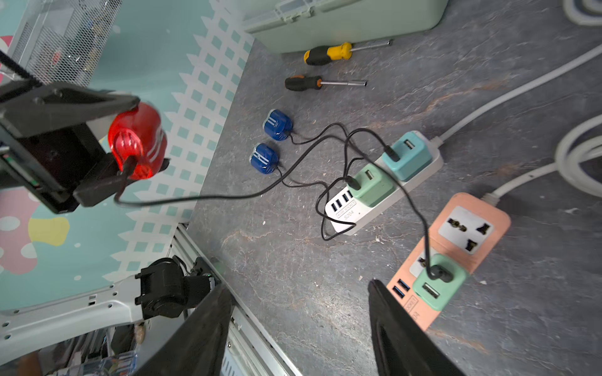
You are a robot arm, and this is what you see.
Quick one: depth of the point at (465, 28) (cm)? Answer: About 28.6 cm.
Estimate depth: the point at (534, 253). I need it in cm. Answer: About 19.7 cm.
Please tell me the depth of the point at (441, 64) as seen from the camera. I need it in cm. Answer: About 29.4 cm.
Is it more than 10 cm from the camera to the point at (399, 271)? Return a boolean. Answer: True
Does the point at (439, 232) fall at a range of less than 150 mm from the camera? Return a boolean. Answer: False
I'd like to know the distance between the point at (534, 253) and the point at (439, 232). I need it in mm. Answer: About 77 mm.
